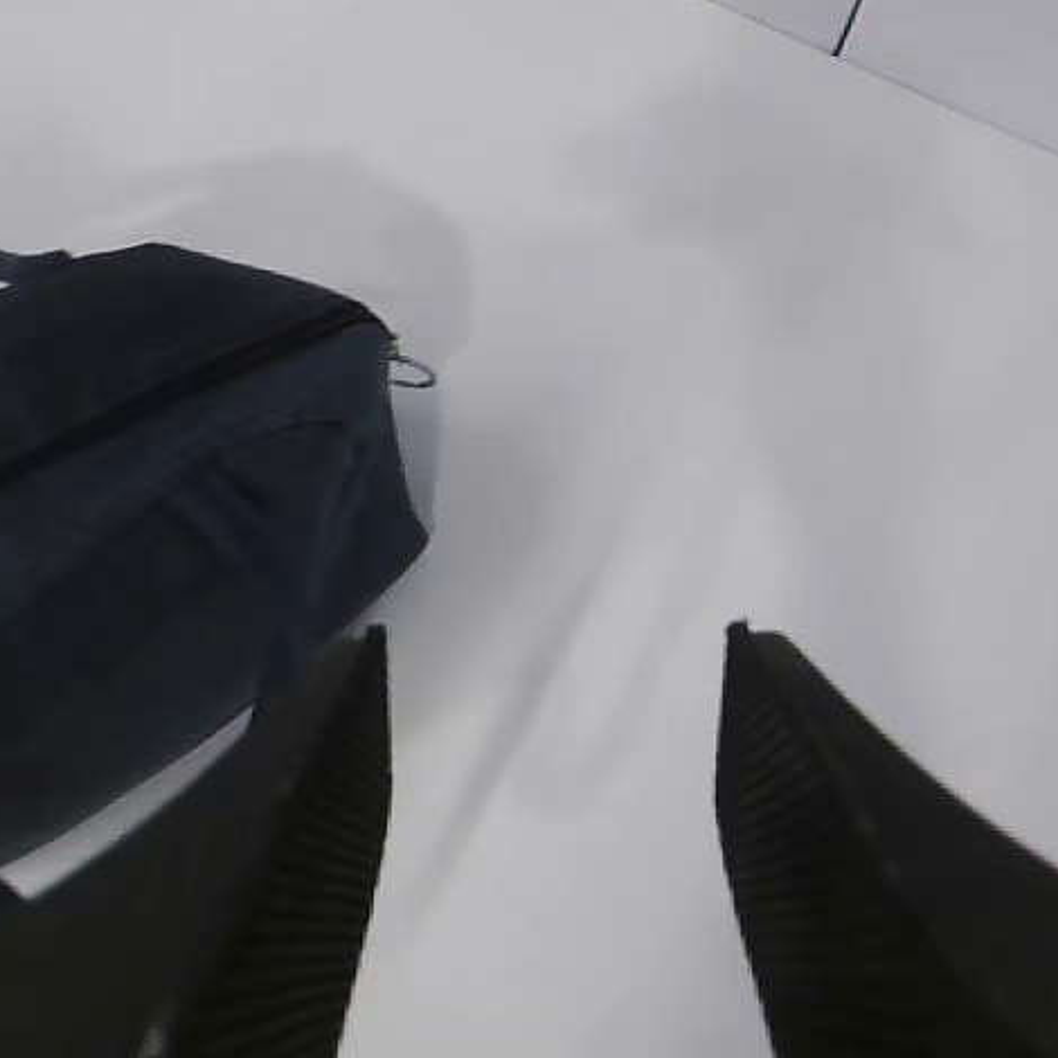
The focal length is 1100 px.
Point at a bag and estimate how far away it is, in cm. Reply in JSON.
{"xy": [120, 471], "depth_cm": 32.2}
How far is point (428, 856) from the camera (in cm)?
45.6
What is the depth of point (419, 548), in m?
0.489
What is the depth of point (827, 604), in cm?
49.8
